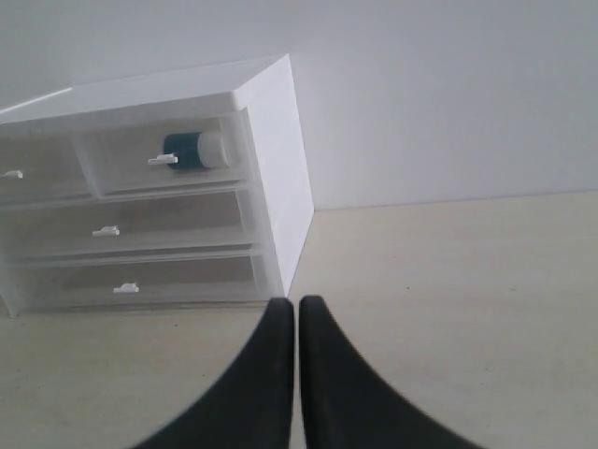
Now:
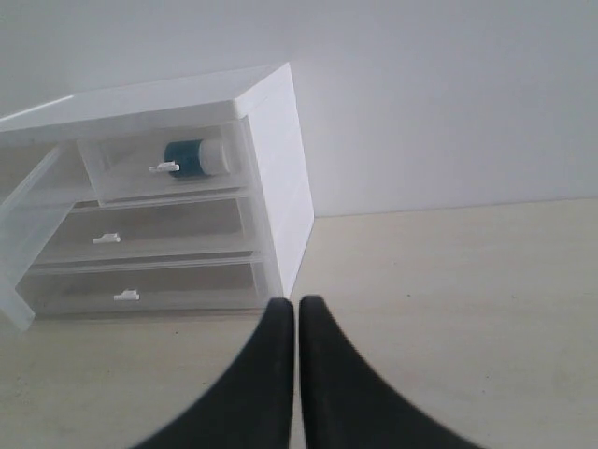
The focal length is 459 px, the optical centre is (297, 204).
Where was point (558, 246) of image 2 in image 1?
[557, 239]
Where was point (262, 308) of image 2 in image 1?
[261, 301]
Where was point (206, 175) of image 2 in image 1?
[204, 167]
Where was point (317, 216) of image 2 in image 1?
[316, 209]
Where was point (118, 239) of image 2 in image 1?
[117, 232]
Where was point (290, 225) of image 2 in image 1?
[289, 218]
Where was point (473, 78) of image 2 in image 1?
[473, 70]
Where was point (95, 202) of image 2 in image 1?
[94, 194]
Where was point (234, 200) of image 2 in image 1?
[233, 193]
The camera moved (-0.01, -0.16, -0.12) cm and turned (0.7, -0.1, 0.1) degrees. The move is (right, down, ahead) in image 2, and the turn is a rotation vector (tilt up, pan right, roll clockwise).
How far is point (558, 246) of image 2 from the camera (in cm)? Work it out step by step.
Match in image 1: (557, 239)
Lens distortion: small
Corrected for the turn = (557, 239) rotated by (-0.7, 0.1, -0.1) degrees = (558, 244)
Shift in y = 244 − 246 = -2 px, too small to triangulate
Depth ≈ 54.2 cm
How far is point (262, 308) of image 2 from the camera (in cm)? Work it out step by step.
Match in image 1: (261, 301)
Lens distortion: small
Corrected for the turn = (261, 301) rotated by (-0.7, 0.1, -0.1) degrees = (262, 307)
Shift in y = 307 − 308 = -1 px, too small to triangulate
Depth ≈ 50.7 cm
